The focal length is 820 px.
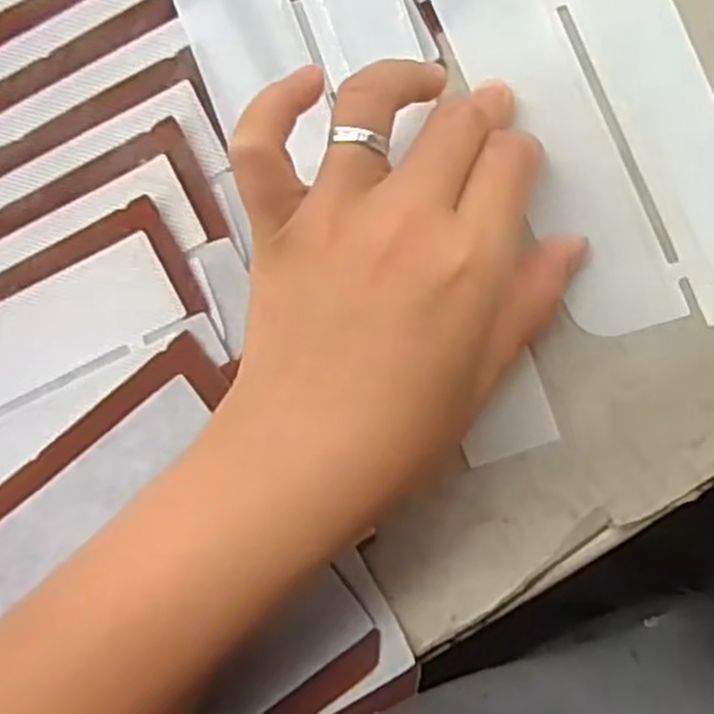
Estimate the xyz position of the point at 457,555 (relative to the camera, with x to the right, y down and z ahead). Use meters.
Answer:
(0.035, 0.065, 0.270)

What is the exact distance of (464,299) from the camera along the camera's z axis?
202 mm

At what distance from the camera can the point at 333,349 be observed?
204mm

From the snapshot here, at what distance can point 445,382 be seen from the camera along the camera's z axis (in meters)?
0.207

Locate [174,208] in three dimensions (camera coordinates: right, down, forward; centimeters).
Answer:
(-5.8, -4.9, 27.4)

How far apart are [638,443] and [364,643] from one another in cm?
11.1

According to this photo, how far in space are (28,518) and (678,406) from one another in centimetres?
22.2

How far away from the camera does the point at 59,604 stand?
0.236 metres

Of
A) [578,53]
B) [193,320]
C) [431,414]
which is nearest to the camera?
[431,414]

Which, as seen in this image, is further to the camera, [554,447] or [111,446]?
[111,446]

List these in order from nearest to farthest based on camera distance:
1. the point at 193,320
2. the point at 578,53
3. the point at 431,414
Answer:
1. the point at 431,414
2. the point at 578,53
3. the point at 193,320

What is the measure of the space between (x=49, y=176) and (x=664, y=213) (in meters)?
0.203

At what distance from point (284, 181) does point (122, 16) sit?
0.105 m

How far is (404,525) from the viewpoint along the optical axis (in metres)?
0.274

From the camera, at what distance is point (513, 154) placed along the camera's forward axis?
21.5 centimetres

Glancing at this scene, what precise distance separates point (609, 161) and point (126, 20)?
0.538ft

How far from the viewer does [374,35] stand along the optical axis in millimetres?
260

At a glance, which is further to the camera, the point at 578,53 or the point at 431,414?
the point at 578,53

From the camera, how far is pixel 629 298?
0.254 metres

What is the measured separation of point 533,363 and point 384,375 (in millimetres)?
77

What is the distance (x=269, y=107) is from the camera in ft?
0.690

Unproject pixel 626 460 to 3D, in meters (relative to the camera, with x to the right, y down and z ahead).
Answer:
(0.087, 0.033, 0.255)
